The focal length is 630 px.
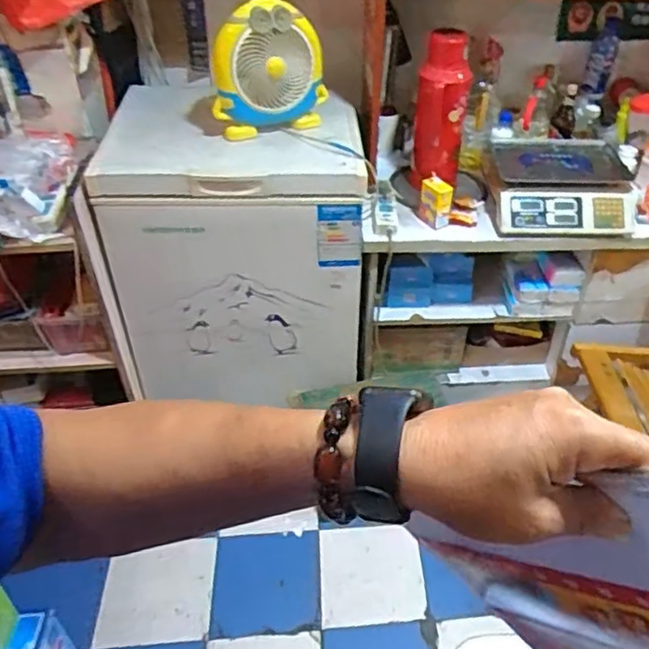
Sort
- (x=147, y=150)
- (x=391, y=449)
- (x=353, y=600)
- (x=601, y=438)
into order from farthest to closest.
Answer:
(x=353, y=600) > (x=147, y=150) > (x=391, y=449) > (x=601, y=438)

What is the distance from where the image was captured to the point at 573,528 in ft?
0.921

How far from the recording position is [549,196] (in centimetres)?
145.4

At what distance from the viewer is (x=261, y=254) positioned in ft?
4.548

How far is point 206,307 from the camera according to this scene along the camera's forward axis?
147.6 centimetres

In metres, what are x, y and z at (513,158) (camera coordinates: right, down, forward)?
(0.489, -0.429, 1.595)

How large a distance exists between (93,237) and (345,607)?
972 millimetres

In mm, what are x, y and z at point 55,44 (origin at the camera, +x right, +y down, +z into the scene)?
(-534, -562, 1337)

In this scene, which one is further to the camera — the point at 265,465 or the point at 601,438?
the point at 265,465

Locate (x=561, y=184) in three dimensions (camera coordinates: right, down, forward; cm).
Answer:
(56.5, -33.3, 146.0)

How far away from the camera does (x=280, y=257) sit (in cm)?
139.4

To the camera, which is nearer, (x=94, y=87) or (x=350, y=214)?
(x=350, y=214)

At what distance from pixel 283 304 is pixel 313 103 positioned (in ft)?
1.483

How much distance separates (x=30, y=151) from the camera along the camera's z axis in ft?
4.427

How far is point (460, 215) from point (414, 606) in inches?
36.29

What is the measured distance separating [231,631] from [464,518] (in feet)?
4.294

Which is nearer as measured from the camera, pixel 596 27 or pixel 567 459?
pixel 567 459

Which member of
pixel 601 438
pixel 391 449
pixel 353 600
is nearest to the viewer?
pixel 601 438

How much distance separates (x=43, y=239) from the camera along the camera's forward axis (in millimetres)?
1302

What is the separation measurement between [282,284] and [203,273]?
17.2 cm

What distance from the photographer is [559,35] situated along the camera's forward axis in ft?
5.218

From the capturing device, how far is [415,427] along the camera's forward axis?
0.947ft

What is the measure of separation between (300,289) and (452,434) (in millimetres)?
1197
